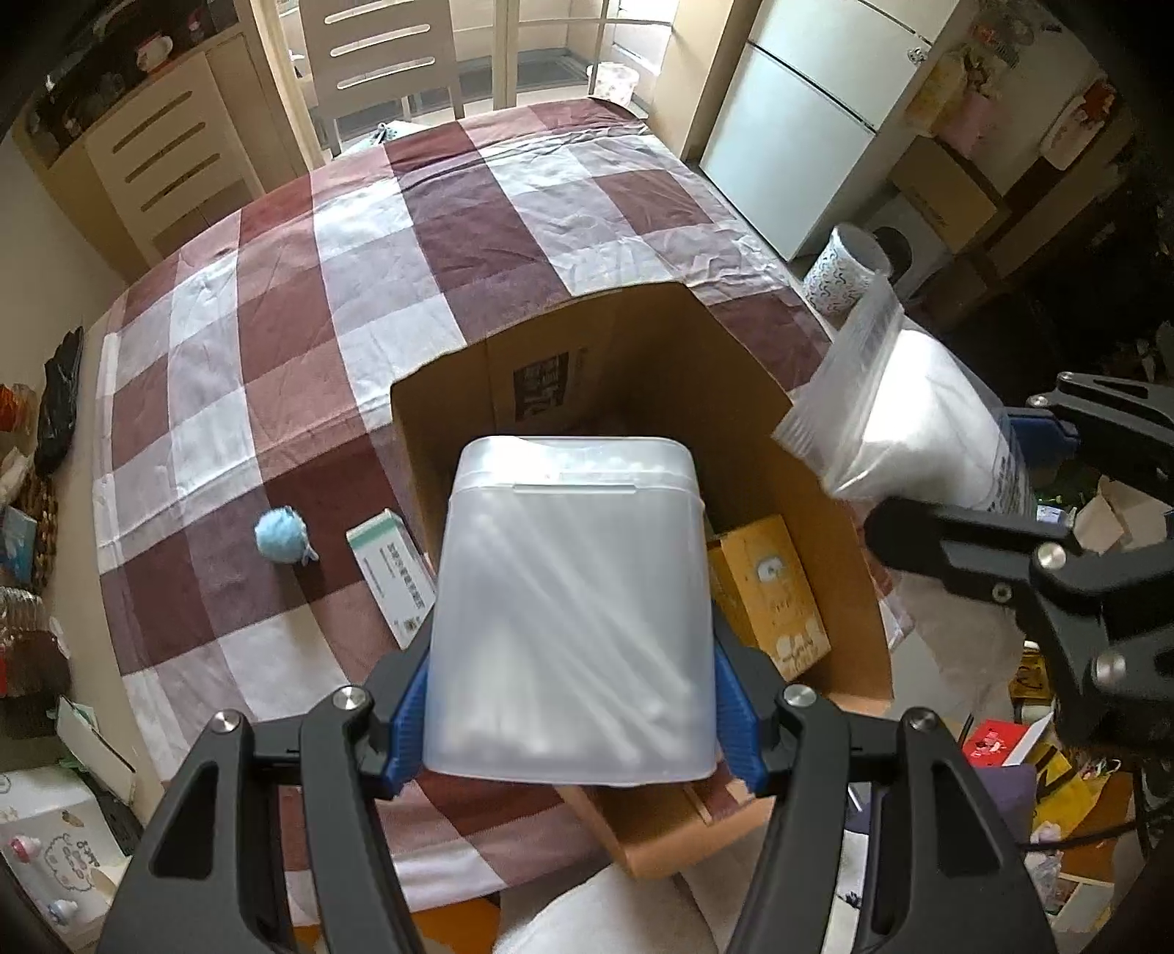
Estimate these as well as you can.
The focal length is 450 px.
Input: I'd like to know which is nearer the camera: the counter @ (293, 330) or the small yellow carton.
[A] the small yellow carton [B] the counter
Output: [A] the small yellow carton
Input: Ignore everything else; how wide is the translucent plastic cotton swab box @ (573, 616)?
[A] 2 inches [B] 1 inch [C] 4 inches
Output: [A] 2 inches
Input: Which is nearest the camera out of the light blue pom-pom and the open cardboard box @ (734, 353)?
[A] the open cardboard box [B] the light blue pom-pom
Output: [A] the open cardboard box
